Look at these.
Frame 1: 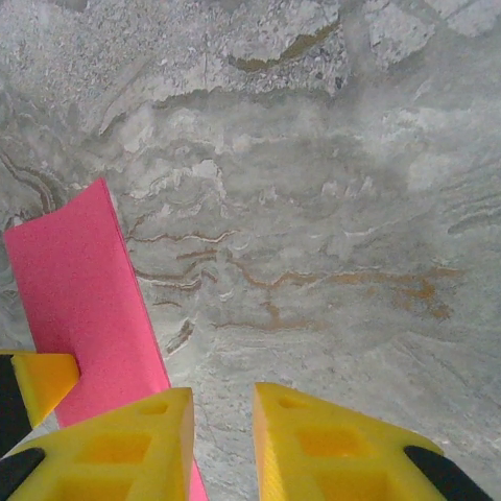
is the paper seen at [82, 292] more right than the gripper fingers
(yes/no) no
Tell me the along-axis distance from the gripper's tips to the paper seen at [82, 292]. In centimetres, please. 12.3 centimeters
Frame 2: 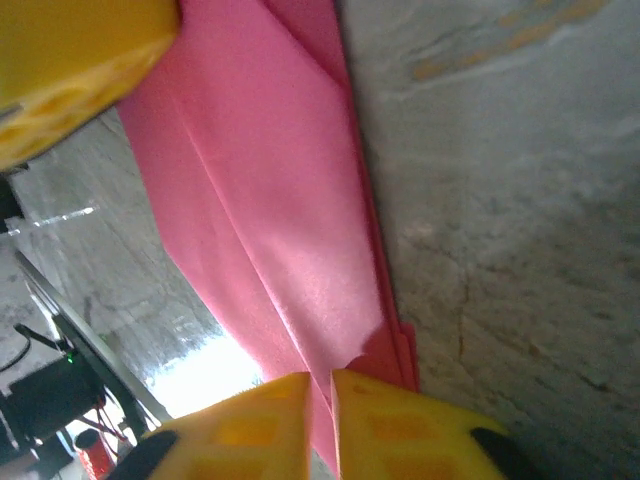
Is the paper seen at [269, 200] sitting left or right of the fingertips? left
